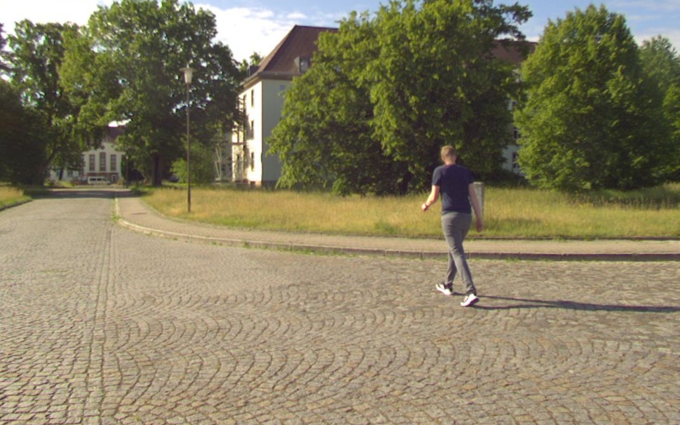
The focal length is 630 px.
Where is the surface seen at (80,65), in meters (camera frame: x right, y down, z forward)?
(-23.26, -12.75, 53.88)

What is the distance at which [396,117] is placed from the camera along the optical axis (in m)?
27.9

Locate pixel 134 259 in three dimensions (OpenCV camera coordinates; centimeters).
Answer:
(-375, 84, 1130)

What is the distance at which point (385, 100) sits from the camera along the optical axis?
28882mm

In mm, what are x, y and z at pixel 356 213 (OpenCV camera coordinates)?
(480, 9, 19388)

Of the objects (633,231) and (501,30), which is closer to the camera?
(633,231)

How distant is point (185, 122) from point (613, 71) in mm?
35529

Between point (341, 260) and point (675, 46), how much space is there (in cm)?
6413

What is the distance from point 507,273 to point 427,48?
25.1m

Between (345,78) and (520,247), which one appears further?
(345,78)

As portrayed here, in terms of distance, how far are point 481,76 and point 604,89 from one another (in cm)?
1544

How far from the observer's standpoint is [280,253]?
12.5 m

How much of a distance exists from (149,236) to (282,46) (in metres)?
57.4

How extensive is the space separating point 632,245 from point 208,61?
4741 centimetres

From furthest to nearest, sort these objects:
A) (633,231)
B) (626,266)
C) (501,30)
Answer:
(501,30) → (633,231) → (626,266)

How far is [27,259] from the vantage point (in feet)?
36.6

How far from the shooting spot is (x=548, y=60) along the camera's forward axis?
138 feet

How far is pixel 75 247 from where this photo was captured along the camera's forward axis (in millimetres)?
13365

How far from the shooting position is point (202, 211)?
21.7 meters

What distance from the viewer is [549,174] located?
1662 inches

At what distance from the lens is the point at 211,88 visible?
54.4m

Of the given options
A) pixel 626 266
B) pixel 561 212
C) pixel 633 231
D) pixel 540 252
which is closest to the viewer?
pixel 626 266
